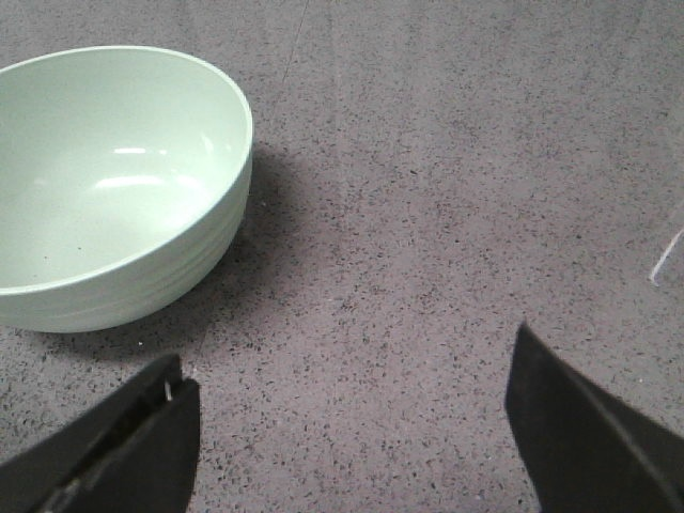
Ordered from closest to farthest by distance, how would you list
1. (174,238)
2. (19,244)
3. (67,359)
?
(174,238) → (67,359) → (19,244)

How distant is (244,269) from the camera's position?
346mm

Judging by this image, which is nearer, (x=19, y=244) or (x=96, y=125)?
(x=19, y=244)

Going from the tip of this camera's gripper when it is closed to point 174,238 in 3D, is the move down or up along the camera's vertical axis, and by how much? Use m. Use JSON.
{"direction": "up", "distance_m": 0.034}

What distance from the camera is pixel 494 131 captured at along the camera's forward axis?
0.433 meters

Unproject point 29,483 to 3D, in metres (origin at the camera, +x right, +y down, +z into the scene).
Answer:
(-0.040, 0.031, 0.068)

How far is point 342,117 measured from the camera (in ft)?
1.481

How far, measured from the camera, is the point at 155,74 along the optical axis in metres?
0.349

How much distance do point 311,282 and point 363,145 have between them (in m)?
0.141

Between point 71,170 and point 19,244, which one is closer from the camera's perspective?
point 19,244

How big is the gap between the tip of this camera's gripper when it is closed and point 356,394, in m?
0.180

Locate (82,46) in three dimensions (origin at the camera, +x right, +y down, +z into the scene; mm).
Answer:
(-257, -199, 534)

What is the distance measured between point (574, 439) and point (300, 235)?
28.8 centimetres

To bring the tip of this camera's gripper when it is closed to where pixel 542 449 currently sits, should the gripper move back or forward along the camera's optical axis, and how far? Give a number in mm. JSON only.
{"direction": "back", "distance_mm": 19}

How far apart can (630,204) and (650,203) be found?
14mm

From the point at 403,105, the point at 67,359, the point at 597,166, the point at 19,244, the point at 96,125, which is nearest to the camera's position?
the point at 67,359

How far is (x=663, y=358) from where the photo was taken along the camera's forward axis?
299 millimetres

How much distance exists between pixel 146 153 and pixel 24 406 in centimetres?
18.1

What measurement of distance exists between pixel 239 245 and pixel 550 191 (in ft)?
0.747

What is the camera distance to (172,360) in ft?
0.351

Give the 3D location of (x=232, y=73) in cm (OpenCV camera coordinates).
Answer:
(-10.0, -16.1, 49.8)

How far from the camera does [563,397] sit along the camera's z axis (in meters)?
0.089

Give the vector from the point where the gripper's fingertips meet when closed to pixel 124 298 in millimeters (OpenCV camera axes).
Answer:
(-104, -6, 134)

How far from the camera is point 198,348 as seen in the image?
309 millimetres

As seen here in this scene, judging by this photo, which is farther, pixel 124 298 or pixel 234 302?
pixel 234 302

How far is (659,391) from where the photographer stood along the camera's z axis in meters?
0.287

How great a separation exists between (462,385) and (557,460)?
0.674 feet
